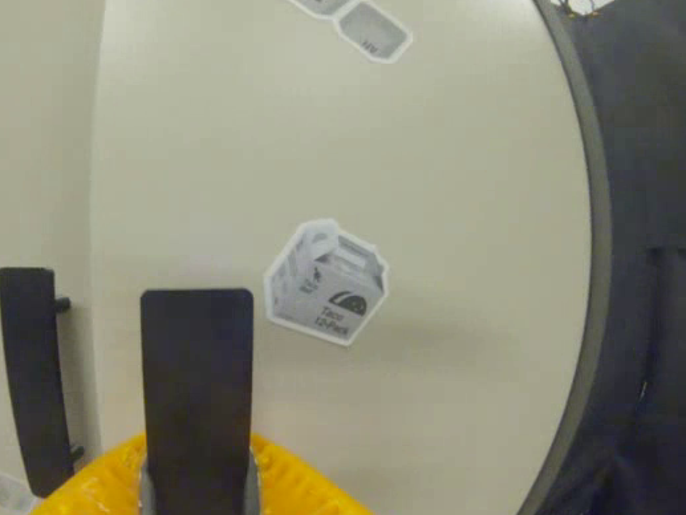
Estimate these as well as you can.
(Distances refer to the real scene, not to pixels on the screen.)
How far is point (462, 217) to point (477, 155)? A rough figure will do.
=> The distance of point (462, 217) from point (477, 155) is about 3 centimeters.
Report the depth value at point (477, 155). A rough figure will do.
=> Point (477, 155) appears at a camera distance of 17 centimeters.
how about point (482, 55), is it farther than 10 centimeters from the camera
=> yes
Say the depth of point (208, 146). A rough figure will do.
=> The distance between the camera and point (208, 146) comes out to 15 centimeters.
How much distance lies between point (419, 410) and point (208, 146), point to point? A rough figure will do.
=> In the real scene, point (419, 410) and point (208, 146) are separated by 15 centimeters, point to point.
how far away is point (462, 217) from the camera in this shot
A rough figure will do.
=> The range from the camera to point (462, 217) is 17 centimeters.
